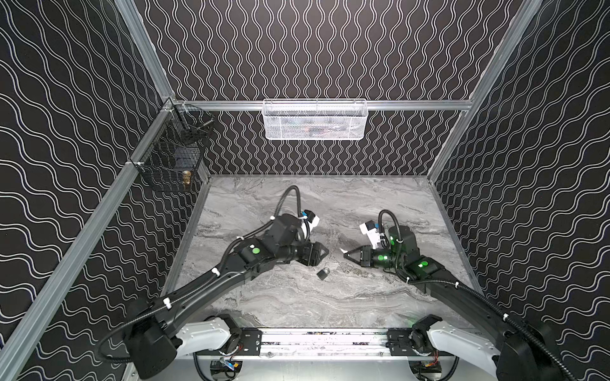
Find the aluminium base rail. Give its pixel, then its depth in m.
(275, 343), 0.769 m
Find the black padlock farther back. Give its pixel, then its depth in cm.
(322, 274), 89.5 cm
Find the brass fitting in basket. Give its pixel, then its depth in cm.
(186, 174), 82.6 cm
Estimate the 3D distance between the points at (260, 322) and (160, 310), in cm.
45.3
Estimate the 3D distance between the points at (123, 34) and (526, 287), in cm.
142.2
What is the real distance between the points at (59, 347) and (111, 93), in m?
0.635
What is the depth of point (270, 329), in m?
0.792
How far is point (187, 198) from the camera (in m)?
1.090
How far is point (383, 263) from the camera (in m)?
0.686
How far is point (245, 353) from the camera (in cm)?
73.3
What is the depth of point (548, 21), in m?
0.658
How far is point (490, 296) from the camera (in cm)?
86.9
